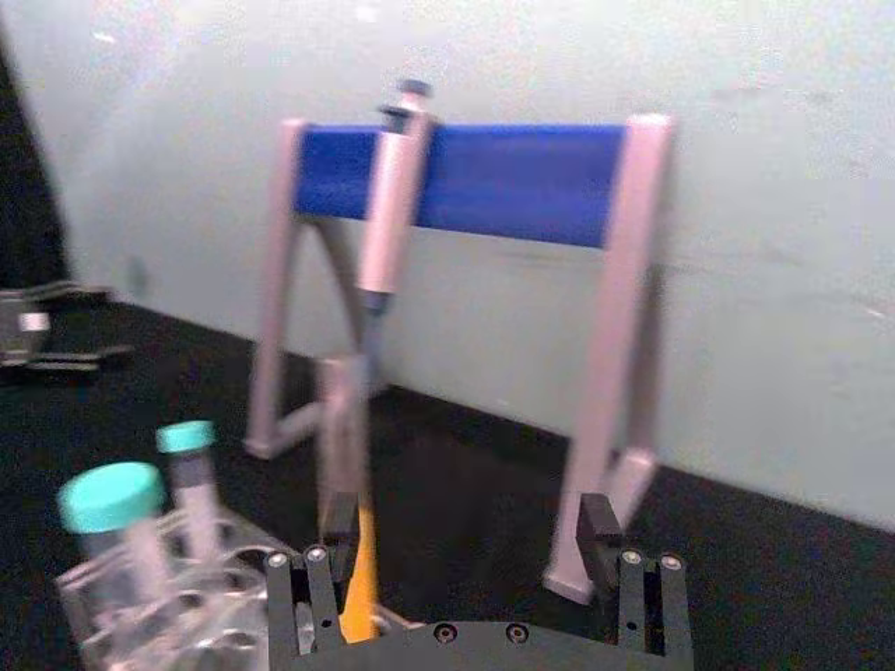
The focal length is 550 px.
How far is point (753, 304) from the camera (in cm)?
39.0
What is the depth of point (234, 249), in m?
0.697
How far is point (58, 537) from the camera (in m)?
0.380
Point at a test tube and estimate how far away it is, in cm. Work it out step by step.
Location: (185, 441)
Edges: (184, 423), (192, 557)
Apparent size = √((192 − 184)² + (557 − 423)²) = 134 px
Physical size ≈ 6.9 cm
Distance from the camera = focal length × physical size ÷ apparent size = 550 × 6.9 ÷ 134 = 28.3 cm
